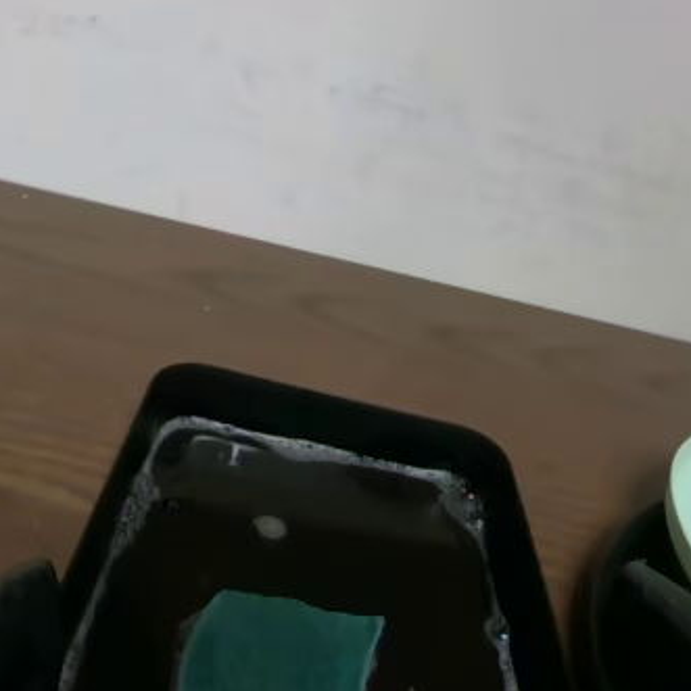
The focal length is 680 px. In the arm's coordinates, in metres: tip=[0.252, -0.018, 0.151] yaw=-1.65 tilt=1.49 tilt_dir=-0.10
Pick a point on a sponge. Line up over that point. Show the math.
Sponge: at (278, 666)
Spot straight below the gripper: below the image
Gap right in the image ≈ 0.022 m
Gap up in the image ≈ 0.093 m
Image right, in the arm's axes = (cos(yaw), sin(yaw)) = (cos(-1.65), sin(-1.65)) = (-0.079, -0.997)
Image up, in the arm's axes = (-sin(yaw), cos(yaw)) = (0.997, -0.079)
Move = gap right * image right + gap up * image up = 0.022 * (-0.079, -0.997) + 0.093 * (0.997, -0.079) = (0.091, -0.029) m
New position = tip + move = (0.252, -0.018) + (0.091, -0.029) = (0.343, -0.047) m
Distance to move = sqrt(0.091^2 + (-0.029)^2) = 0.096 m
Already lined up (within 0.02 m)? 0.096 >= 0.02, so no
